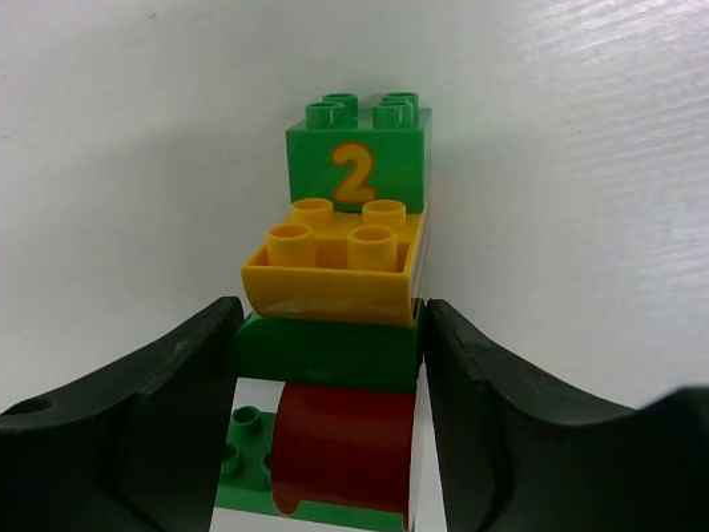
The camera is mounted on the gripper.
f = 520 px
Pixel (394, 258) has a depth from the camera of 11 cm.
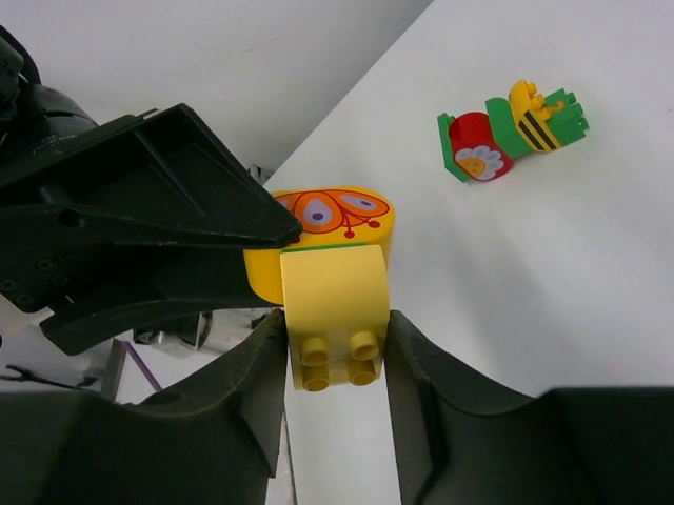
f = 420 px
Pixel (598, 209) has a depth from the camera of 31 cm.
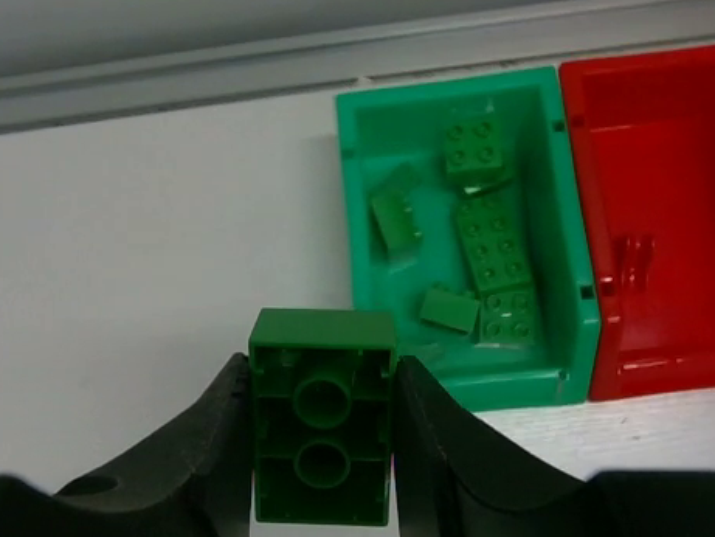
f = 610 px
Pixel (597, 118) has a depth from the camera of 39 cm.
